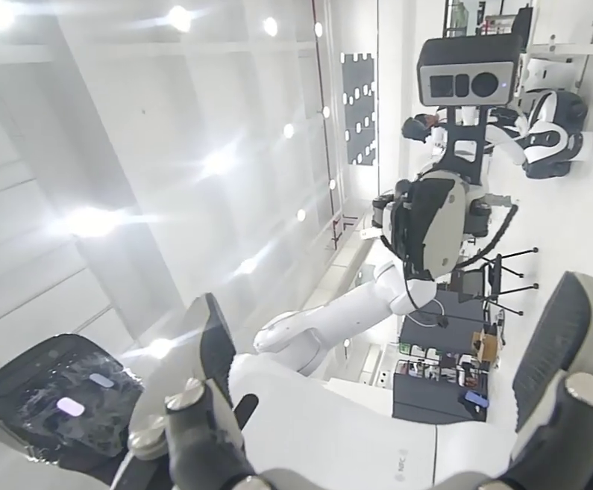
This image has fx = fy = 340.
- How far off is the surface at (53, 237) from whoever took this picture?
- 4.216 metres
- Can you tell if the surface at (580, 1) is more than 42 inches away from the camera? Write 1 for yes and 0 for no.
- 1
